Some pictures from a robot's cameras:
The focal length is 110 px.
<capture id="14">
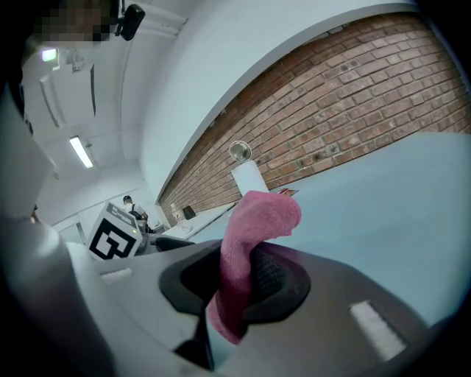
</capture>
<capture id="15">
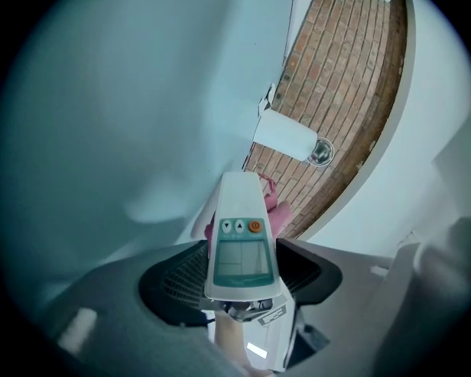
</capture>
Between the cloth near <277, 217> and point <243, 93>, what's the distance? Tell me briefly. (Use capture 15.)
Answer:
approx 161 mm
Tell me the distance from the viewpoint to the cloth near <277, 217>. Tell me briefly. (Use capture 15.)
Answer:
Somewhere near 149 mm.
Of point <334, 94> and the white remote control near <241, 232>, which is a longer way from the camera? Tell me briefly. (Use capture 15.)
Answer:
It would be point <334, 94>.
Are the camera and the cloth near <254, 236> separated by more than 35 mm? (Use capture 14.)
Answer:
Yes
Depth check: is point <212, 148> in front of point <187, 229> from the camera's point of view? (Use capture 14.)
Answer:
No
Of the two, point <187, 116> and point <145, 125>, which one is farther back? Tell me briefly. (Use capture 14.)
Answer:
Point <145, 125> is the farther one.
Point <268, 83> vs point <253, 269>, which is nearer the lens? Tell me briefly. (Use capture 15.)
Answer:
That's point <253, 269>.
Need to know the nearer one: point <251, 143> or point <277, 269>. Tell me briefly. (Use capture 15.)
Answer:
It looks like point <277, 269> is nearer.
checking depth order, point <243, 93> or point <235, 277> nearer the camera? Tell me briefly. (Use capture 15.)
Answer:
Point <235, 277>, it seems.
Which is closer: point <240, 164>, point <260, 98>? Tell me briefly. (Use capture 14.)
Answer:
Closer: point <260, 98>
